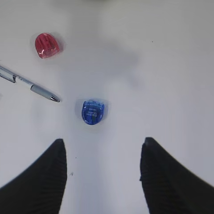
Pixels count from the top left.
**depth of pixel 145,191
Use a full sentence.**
Pixel 145,191 lies at roughly 0.110 metres from the camera.

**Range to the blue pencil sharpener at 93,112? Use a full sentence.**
The depth of the blue pencil sharpener at 93,112 is 0.370 metres.

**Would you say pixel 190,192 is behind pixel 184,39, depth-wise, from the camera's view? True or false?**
False.

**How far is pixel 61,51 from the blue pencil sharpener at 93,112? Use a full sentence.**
The 3D distance between pixel 61,51 and the blue pencil sharpener at 93,112 comes to 0.127 metres.

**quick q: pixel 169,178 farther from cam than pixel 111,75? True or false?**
False.

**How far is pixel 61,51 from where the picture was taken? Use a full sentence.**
From the lens, pixel 61,51 is about 0.396 metres away.

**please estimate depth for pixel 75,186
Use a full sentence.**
The range from the camera to pixel 75,186 is 0.390 metres.

